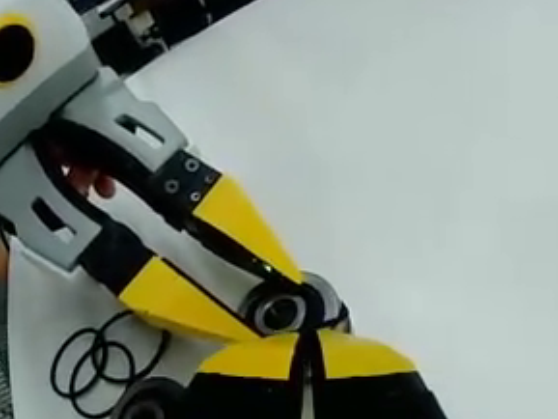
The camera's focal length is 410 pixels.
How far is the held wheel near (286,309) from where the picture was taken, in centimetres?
14.1 cm
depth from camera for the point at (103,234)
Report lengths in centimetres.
13.8 cm
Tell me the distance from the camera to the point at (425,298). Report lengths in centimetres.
14.3 cm
